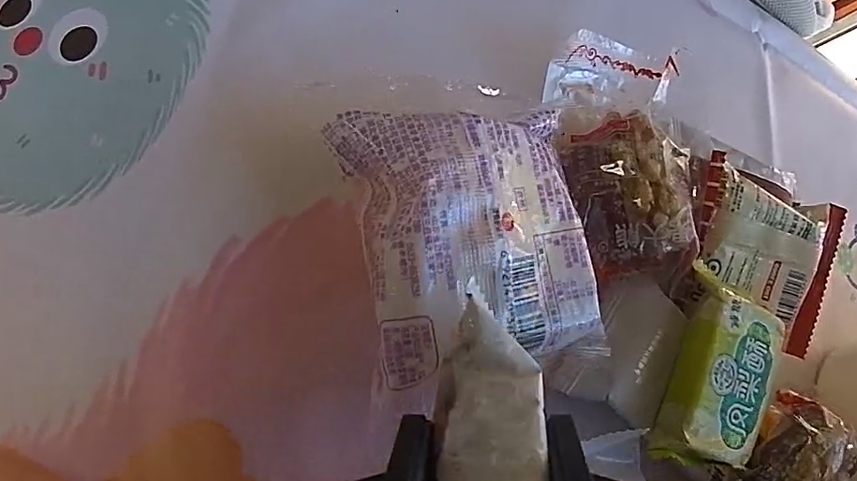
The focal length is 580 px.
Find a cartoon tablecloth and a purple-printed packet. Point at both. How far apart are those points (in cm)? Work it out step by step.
Cartoon tablecloth: pixel (107, 217), depth ≈ 14.5 cm
Purple-printed packet: pixel (472, 236), depth ≈ 14.5 cm
Difference across the image ≈ 10.9 cm
Depth difference = 14.5 - 14.5 = 0.0 cm
Total distance = √(difference across the image² + depth difference²) = √(10.9² + 0.0²) = 10.9 cm
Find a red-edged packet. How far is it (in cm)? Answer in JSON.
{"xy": [770, 245], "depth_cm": 20.7}
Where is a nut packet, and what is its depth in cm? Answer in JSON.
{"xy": [620, 198], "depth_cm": 18.6}
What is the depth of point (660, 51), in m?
0.236
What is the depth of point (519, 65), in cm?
20.5
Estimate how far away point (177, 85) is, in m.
0.157
